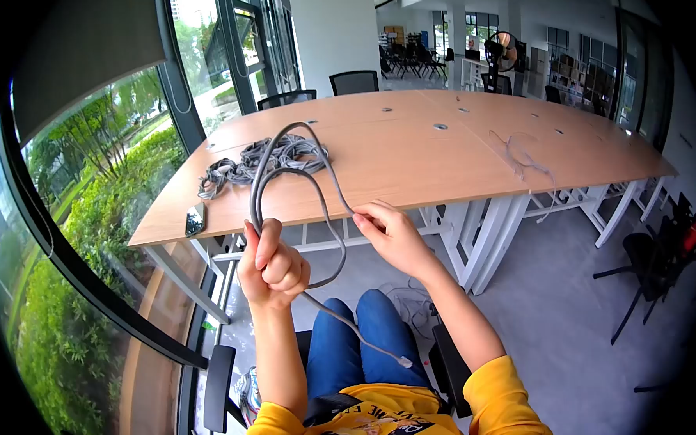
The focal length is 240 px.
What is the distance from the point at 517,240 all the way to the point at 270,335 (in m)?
1.672

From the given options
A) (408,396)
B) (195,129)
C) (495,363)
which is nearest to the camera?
(495,363)

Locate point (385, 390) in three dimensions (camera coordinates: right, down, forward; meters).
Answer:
(0.080, 0.376, 0.422)

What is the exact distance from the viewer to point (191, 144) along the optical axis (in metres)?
1.182

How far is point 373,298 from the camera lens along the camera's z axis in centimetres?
65.1

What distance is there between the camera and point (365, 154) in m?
0.832

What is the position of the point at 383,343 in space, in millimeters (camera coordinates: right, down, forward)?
(89, 320, 548)

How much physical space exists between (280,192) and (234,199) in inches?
6.23

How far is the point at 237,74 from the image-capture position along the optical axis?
77.01 inches

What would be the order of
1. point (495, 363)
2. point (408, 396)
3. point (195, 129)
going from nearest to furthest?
point (495, 363) < point (408, 396) < point (195, 129)

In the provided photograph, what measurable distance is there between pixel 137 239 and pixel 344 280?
978 mm

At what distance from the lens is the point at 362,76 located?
2.094 m

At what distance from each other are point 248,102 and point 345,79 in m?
1.036

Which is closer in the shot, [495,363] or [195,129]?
[495,363]

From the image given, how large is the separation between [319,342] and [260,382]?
1.094 ft

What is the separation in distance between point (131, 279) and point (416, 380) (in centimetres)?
158.1

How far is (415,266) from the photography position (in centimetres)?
27.4

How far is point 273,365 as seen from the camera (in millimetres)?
254

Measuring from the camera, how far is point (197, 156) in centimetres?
110.2

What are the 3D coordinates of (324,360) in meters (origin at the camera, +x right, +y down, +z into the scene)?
(-0.060, 0.361, 0.533)

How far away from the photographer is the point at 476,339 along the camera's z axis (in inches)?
10.14
